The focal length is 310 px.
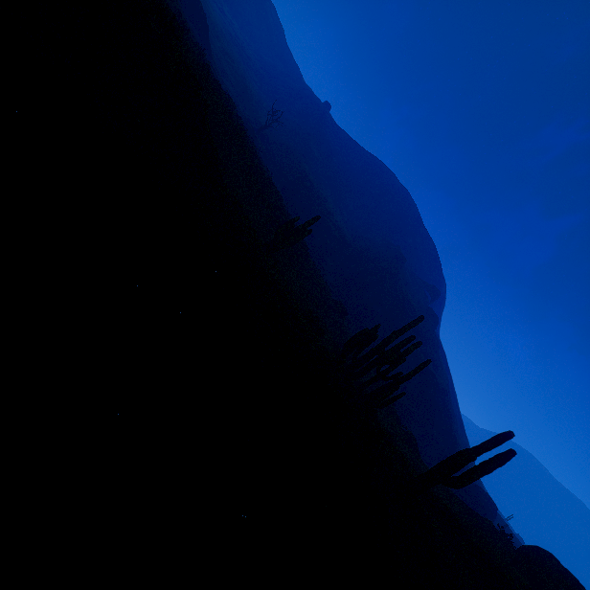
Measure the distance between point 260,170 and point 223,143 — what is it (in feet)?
18.9

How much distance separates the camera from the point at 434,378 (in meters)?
48.9

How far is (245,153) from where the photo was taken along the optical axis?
2430 cm

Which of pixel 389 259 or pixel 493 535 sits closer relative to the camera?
pixel 493 535

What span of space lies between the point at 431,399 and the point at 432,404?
72 centimetres

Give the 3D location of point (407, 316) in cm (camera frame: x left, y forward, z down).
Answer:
(-2007, 5466, 384)

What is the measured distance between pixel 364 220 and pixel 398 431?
58853 mm

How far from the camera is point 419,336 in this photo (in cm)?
5551

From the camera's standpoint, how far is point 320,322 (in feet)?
86.8

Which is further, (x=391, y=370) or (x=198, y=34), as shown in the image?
(x=198, y=34)

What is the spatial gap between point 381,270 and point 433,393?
23.0 meters

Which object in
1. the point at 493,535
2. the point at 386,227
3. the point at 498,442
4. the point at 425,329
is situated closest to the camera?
the point at 498,442

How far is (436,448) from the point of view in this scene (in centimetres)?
4085

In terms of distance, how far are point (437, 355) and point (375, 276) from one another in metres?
19.4

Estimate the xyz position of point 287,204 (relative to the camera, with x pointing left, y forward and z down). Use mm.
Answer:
(1091, 48488, -14265)

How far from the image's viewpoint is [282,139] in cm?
6320

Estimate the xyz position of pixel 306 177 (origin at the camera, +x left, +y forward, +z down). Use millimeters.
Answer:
(-2116, 57832, -22020)

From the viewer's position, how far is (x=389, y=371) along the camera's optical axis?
48.7 ft

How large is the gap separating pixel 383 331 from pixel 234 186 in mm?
36386

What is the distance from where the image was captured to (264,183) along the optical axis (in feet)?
88.3

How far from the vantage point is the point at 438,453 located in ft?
134

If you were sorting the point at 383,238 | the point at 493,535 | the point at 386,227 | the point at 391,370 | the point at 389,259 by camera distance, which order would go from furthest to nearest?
the point at 386,227 > the point at 383,238 > the point at 389,259 > the point at 493,535 > the point at 391,370

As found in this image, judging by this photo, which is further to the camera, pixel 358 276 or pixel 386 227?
pixel 386 227
